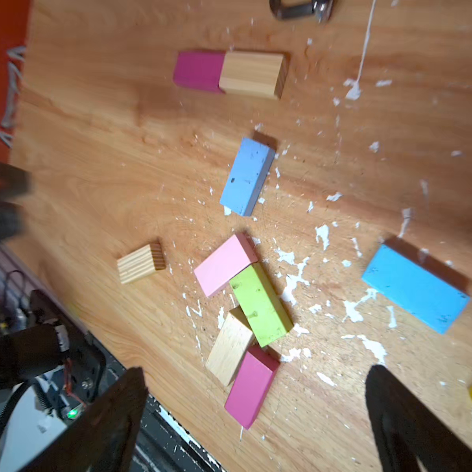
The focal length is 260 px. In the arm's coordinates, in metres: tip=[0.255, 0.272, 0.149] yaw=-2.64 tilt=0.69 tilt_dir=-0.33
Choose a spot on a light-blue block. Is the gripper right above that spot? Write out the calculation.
Light-blue block: pixel (395, 276)
Going straight down, the gripper lands at: (339, 302)
Gap right in the picture ≈ 0.040 m
Gap up in the picture ≈ 0.025 m
Picture right, in the arm's axes = (cos(yaw), sin(yaw)) = (cos(-2.64), sin(-2.64)) = (-0.877, -0.481)
Picture up, in the arm's axes = (-sin(yaw), cos(yaw)) = (0.481, -0.877)
Move = gap right × picture right + gap up × picture up = 0.040 × (-0.877, -0.481) + 0.025 × (0.481, -0.877) = (-0.023, -0.041) m
New position = tip + move = (0.255, 0.272) + (-0.023, -0.041) = (0.232, 0.231) m
Length of the move = √((-0.023)² + (-0.041)²) = 0.047 m
Lined up (within 0.02 m)? 0.047 ≥ 0.02, so no
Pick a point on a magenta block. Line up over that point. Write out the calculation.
Magenta block: pixel (258, 367)
Going straight down, the gripper lands at: (339, 302)
Gap right in the picture ≈ -0.065 m
Gap up in the picture ≈ -0.057 m
Picture right, in the arm's axes = (cos(yaw), sin(yaw)) = (cos(-2.64), sin(-2.64)) = (-0.877, -0.481)
Picture up, in the arm's axes = (-sin(yaw), cos(yaw)) = (0.481, -0.877)
Move = gap right × picture right + gap up × picture up = -0.065 × (-0.877, -0.481) + (-0.057) × (0.481, -0.877) = (0.030, 0.081) m
New position = tip + move = (0.255, 0.272) + (0.030, 0.081) = (0.285, 0.353) m
Length of the move = √(0.030² + 0.081²) = 0.086 m
Lined up before moving (within 0.02 m)? 0.086 ≥ 0.02, so no
